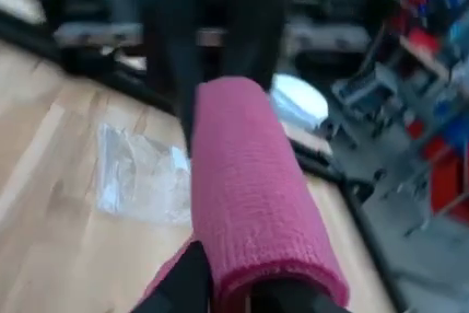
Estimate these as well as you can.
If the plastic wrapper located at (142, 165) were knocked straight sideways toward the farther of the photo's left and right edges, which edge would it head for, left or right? right
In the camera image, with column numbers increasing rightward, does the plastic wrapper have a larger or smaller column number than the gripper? smaller
